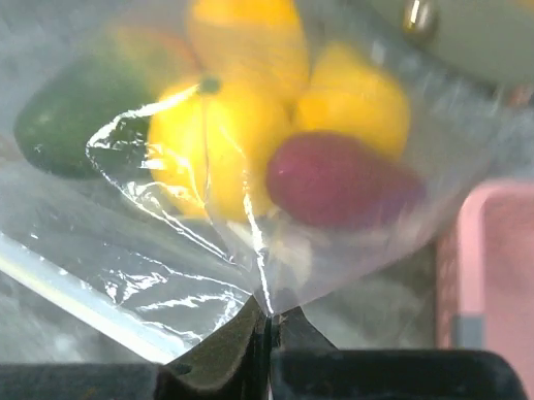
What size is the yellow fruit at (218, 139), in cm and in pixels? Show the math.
Real span: about 7.7 cm
Edge pixels: (207, 213), (227, 80)
Apparent span = sqrt((227 - 207)^2 + (213 - 80)^2) = 134 px
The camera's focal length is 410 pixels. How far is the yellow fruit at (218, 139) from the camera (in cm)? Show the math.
Distance = focal length * real span / apparent span = 410 * 7.7 / 134 = 23.6 cm
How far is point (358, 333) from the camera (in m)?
0.274
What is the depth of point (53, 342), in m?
0.279
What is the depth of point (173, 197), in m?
0.245
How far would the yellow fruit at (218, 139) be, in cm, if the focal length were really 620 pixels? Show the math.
Distance = focal length * real span / apparent span = 620 * 7.7 / 134 = 35.6 cm
